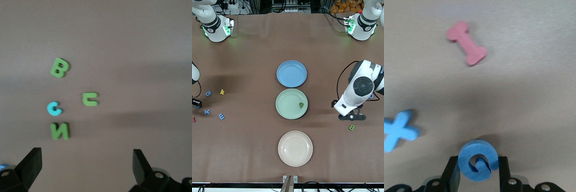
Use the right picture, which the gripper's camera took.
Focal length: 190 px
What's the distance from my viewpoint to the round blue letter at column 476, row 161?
15.1 cm
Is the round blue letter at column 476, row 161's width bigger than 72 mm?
no
